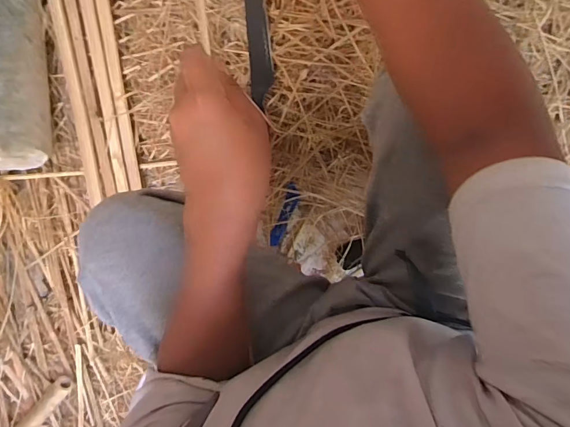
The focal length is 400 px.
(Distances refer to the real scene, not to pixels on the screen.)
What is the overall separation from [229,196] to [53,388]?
0.827 m

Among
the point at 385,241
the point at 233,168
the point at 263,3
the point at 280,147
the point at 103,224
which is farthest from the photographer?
the point at 280,147

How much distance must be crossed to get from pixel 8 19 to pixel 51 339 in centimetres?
66.2

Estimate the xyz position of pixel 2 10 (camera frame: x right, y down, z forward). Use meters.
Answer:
(-0.520, -0.374, 0.729)

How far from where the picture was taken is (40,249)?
0.883 meters

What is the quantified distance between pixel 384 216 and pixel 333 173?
35.6 cm

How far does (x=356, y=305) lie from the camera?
0.479 m

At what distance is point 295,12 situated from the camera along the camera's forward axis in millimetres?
694

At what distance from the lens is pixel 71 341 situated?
2.905 ft

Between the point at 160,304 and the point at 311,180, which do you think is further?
the point at 311,180

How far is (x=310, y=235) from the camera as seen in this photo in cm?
82.5

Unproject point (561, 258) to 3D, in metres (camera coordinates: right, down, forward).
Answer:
(0.146, 0.024, 0.209)

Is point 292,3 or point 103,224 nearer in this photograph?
point 103,224

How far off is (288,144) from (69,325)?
2.069 feet

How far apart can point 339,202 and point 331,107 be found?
184 mm

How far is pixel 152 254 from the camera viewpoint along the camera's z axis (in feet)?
1.359

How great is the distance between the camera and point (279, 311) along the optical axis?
19.42 inches

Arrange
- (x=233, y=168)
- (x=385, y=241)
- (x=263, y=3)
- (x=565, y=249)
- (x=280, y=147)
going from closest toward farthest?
(x=565, y=249) → (x=233, y=168) → (x=385, y=241) → (x=263, y=3) → (x=280, y=147)

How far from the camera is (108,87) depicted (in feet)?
2.628

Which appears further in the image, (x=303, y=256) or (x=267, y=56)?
(x=303, y=256)

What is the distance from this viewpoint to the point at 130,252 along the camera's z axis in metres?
0.401

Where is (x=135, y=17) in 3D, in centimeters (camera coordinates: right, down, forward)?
(-29.1, -38.2, 77.2)

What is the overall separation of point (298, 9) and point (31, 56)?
0.529m
